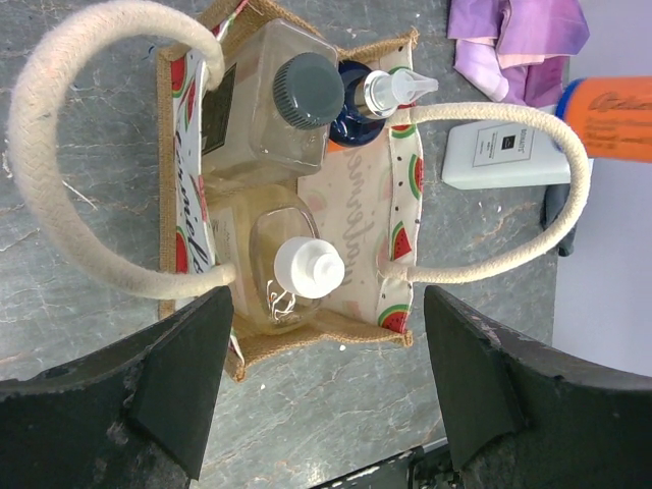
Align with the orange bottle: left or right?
Right
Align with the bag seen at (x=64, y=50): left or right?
Left
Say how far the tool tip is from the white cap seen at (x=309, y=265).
4.7 cm
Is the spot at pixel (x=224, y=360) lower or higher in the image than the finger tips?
Lower
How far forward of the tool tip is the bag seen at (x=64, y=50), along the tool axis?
2.9 cm
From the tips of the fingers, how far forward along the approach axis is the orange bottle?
19.5 cm
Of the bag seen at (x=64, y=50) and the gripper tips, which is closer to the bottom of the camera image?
The gripper tips
